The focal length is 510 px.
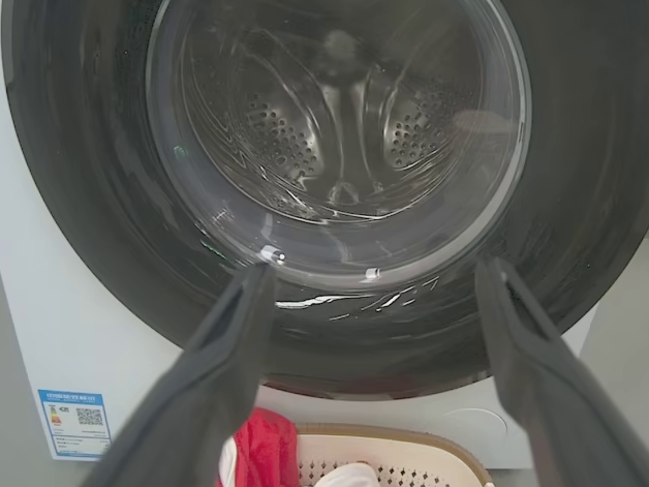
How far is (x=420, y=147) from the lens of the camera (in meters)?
0.454

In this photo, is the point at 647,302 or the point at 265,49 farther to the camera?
the point at 647,302

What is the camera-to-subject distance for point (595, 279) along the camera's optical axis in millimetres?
367

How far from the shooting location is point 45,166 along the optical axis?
42.1cm

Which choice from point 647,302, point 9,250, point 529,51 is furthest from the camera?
point 647,302

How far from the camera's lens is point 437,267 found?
0.462m

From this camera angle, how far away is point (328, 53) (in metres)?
0.425

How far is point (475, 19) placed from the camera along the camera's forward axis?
0.372 m

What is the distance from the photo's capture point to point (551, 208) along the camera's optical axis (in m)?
0.395

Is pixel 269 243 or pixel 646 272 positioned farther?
pixel 646 272

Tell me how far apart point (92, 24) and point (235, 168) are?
15.9cm

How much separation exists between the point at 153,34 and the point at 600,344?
895 millimetres

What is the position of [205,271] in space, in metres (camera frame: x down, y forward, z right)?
(0.026, 0.473, -0.104)

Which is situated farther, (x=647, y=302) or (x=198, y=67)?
(x=647, y=302)

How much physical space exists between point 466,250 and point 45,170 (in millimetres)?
355

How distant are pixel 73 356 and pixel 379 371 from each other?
0.323 meters

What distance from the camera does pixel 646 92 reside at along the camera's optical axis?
12.04 inches

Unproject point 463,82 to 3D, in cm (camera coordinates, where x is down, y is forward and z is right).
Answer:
(-13.7, 41.0, 11.9)

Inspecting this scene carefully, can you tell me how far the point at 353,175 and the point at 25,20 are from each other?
0.908ft

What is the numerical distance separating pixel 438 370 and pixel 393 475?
0.188 meters

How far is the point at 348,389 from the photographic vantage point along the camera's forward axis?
45.9 centimetres

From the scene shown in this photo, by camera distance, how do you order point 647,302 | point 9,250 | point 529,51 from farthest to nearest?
point 647,302, point 9,250, point 529,51

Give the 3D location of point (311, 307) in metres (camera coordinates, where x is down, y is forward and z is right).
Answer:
(0.062, 0.484, -0.009)
